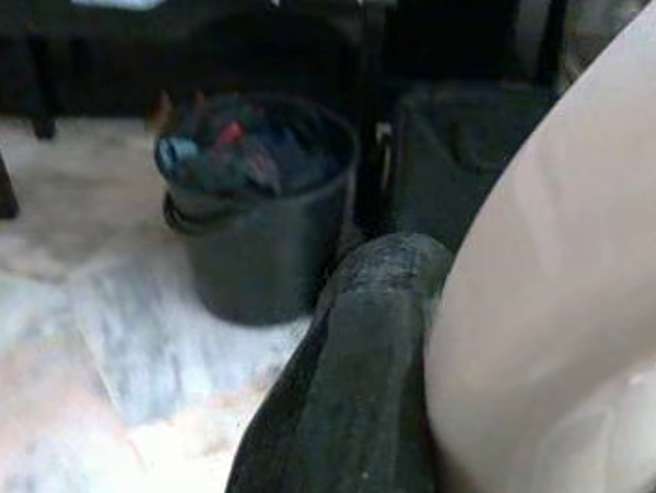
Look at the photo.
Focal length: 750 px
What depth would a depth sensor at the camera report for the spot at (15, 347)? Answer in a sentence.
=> From the lens, the spot at (15, 347) is about 42.2 inches away.
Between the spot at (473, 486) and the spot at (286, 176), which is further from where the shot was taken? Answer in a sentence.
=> In this photo, of the spot at (286, 176) and the spot at (473, 486), the more distant one is the spot at (286, 176).
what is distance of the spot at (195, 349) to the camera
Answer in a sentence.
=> The scene depth at the spot at (195, 349) is 42.3 inches.
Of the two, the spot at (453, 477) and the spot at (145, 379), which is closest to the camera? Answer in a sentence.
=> Measured from the camera, the closer of the spot at (453, 477) and the spot at (145, 379) is the spot at (453, 477).
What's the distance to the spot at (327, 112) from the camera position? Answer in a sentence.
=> The distance between the lens and the spot at (327, 112) is 41.8 inches.
